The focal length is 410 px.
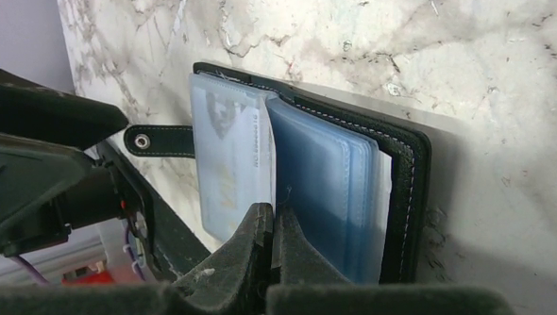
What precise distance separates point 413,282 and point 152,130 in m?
0.177

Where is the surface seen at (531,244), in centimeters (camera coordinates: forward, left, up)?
(9.6, -6.1, -2.1)

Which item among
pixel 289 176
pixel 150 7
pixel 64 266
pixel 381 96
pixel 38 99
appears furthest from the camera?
pixel 64 266

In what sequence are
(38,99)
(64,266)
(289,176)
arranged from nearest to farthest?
(289,176), (38,99), (64,266)

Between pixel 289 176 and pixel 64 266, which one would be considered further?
pixel 64 266

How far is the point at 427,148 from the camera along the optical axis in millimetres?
107

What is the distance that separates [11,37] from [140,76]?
0.403m

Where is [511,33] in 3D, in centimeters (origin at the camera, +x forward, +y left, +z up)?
(9.0, -5.2, 2.8)

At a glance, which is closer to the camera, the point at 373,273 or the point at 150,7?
the point at 373,273

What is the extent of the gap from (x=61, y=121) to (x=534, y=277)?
228 mm

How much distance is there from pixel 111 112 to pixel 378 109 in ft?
0.507

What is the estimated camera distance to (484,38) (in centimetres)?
9.5

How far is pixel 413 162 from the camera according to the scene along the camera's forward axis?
0.348ft

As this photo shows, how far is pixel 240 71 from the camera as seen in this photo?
19.5 centimetres

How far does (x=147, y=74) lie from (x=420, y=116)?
251 mm

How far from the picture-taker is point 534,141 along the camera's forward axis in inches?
3.57

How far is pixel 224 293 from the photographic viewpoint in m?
0.072

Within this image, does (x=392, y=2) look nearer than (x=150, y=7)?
Yes

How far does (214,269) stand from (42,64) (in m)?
0.674

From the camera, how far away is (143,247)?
449 millimetres

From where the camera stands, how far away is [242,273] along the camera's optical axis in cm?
8.4

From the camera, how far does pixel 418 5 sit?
0.108 metres

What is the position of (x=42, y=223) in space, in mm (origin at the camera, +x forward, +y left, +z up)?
(399, 227, -64)
